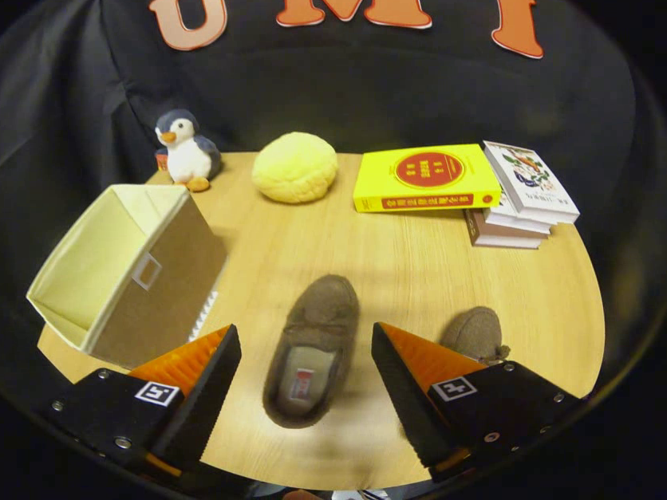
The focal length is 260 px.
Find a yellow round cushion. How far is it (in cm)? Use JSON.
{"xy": [294, 167], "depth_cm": 45.0}
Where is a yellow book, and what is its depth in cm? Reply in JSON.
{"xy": [425, 177], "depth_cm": 43.5}
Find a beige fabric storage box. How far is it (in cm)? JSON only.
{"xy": [130, 277], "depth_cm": 22.3}
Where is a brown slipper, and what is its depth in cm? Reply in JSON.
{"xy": [314, 352], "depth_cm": 22.8}
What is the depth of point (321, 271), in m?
0.40
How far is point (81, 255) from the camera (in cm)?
30.1
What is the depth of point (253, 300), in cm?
37.3
